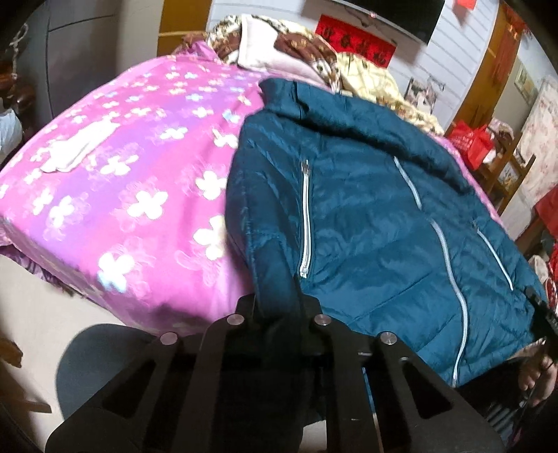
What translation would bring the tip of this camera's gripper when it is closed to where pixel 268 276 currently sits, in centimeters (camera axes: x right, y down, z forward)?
(-0.4, -1.0, -2.3)

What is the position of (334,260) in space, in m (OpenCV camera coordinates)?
(0.046, 0.025, 0.164)

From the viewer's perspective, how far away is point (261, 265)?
11.2 cm

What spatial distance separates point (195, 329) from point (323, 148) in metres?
0.260

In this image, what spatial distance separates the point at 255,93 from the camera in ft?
1.424

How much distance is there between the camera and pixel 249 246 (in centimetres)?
11.9

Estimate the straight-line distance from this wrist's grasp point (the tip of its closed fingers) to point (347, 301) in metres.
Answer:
0.055

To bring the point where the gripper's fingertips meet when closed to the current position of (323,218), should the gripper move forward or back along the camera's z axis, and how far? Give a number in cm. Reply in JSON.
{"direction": "forward", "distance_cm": 6.0}

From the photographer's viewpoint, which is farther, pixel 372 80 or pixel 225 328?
pixel 372 80

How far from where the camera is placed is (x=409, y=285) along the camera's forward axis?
0.154 m

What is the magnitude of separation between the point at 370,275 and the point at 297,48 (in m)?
0.863

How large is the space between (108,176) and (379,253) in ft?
0.955

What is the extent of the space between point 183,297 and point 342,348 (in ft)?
0.376

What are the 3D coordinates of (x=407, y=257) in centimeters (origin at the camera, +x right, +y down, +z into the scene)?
(12.2, 2.7, 17.2)

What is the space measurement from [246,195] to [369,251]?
11.4cm

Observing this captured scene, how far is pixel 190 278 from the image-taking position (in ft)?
0.473

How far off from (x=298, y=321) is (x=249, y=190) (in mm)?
105

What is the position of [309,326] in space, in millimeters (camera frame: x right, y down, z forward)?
(14, 40, 82)

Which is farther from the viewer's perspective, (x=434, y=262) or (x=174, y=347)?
(x=434, y=262)

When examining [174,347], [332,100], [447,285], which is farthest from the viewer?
[332,100]

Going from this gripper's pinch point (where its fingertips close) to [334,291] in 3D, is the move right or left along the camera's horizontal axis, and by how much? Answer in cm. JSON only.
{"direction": "right", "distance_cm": 4.2}

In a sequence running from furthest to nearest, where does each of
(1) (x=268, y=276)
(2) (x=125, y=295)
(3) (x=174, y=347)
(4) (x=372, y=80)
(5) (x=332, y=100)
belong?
(4) (x=372, y=80) > (5) (x=332, y=100) > (2) (x=125, y=295) > (1) (x=268, y=276) > (3) (x=174, y=347)

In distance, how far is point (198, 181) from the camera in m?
0.205

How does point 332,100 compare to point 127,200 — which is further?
point 332,100

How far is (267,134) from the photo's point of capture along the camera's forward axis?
0.249 meters

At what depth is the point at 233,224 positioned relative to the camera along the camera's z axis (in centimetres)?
14.6

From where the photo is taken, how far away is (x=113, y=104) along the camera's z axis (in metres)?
0.297
